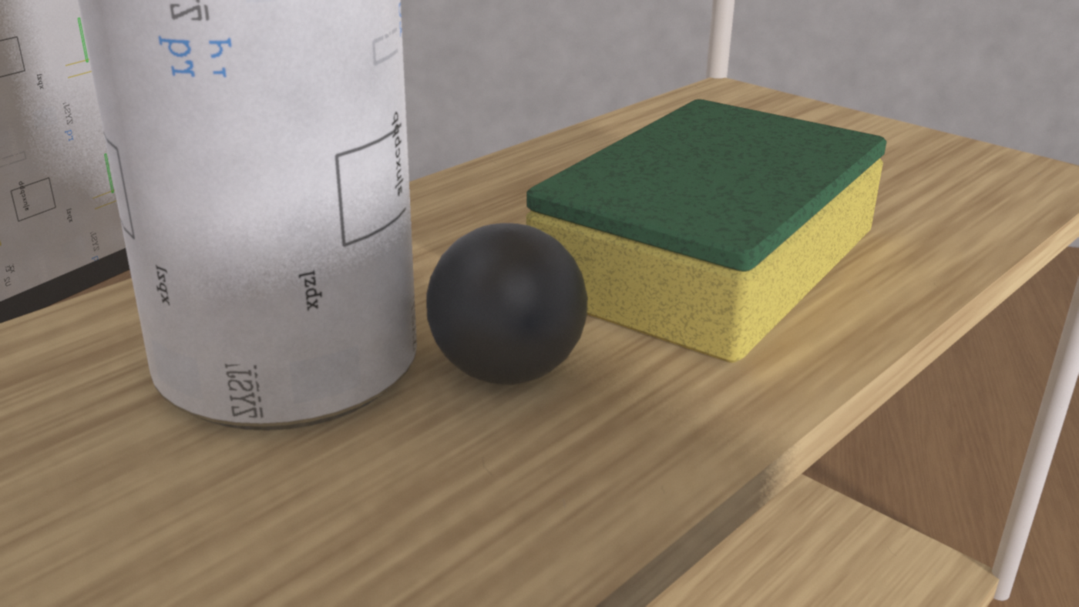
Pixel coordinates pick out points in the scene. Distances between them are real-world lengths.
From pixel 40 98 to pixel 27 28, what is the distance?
2.7cm

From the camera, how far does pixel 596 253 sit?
11.05 inches

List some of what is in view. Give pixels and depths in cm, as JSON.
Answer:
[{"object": "sponge", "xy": [711, 221], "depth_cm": 27.0}]

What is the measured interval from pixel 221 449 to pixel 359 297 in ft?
0.15

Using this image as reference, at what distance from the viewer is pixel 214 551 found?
0.21m

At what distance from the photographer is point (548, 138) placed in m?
0.42

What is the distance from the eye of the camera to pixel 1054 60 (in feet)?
8.04

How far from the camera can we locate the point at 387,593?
0.20 meters

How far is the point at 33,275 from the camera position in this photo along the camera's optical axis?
429 millimetres

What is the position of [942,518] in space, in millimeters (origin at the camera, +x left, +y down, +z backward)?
(-210, 112, -542)

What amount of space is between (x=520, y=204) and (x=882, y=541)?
0.27 metres

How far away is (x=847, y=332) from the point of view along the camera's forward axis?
0.942ft

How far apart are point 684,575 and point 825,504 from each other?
0.10m

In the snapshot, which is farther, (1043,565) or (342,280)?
(1043,565)

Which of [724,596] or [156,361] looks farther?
[724,596]

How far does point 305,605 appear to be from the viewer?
0.638 feet

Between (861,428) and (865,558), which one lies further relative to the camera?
(861,428)

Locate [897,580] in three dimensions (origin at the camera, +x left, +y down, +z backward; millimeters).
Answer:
(-166, 129, -485)
